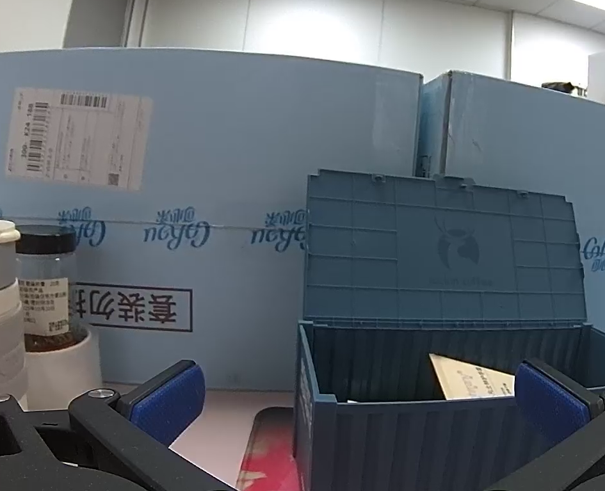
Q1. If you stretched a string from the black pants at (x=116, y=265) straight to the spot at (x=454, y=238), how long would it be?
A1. The camera can't see the black pants from here.

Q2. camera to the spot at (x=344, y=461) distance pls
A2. 18.1 centimeters

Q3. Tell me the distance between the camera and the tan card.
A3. 26.6 centimeters

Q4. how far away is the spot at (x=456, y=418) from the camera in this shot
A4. 18.1 centimeters

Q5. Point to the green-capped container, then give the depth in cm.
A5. I can't answer that: there isn't a green-capped container in the photo.

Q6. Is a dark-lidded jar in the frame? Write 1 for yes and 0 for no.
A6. 1

